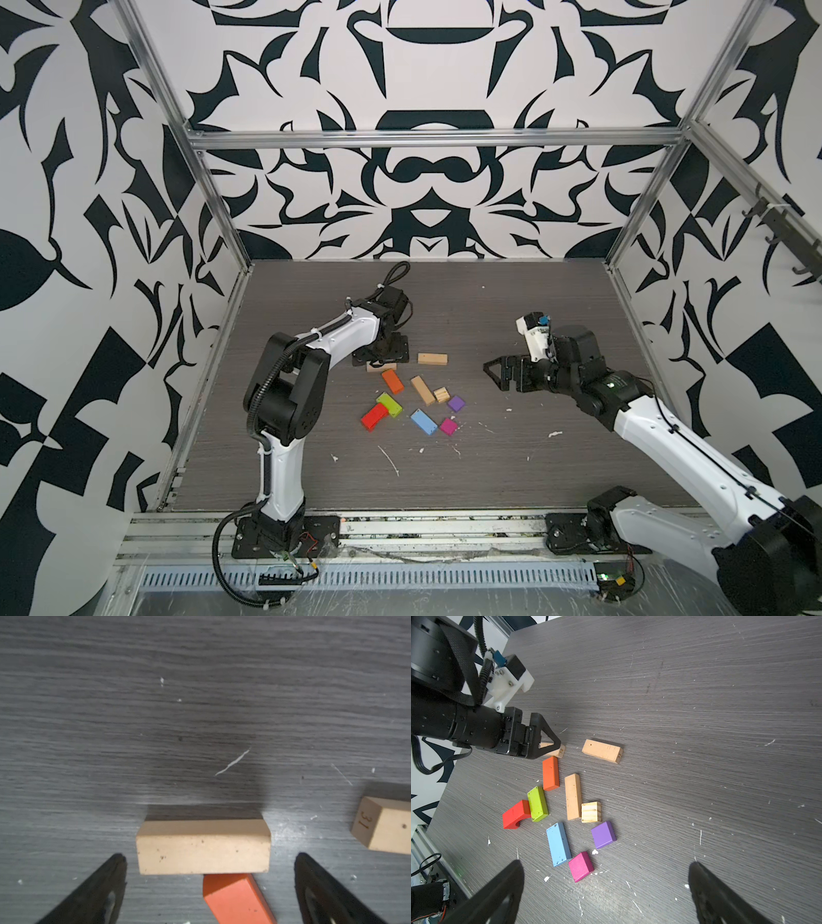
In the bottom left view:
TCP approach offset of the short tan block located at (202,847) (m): 0.013
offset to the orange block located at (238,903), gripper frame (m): right 0.020, down 0.039, forward 0.005
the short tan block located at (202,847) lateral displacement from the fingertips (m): left 0.001
